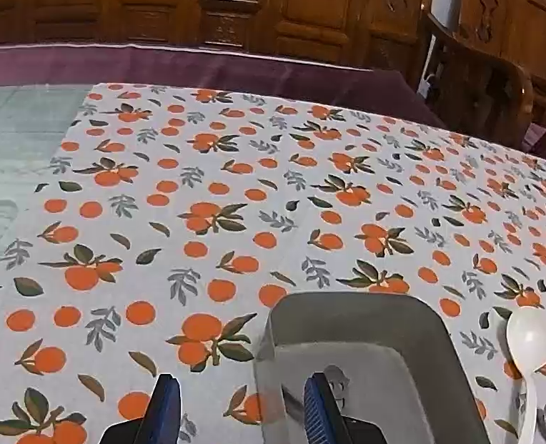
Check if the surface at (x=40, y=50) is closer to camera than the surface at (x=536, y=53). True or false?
true
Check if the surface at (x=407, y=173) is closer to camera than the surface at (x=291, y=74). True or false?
true
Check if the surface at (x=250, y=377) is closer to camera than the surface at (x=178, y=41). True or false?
true
